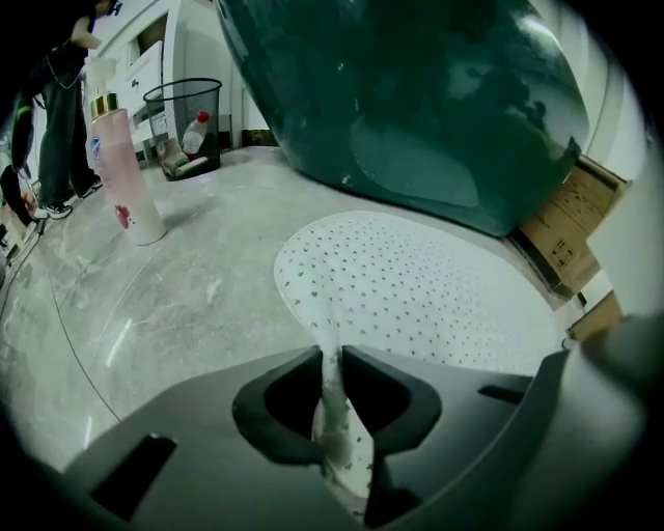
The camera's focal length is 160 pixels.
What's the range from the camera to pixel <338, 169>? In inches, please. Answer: Around 11.3in.
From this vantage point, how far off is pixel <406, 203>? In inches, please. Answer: I'd say 12.7in.
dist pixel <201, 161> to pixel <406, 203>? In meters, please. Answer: Just about 0.586m.
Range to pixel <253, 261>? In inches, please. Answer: The camera is 7.0in from pixel <253, 261>.
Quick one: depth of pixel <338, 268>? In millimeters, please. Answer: Approximately 163mm.
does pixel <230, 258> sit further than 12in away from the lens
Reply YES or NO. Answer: NO.
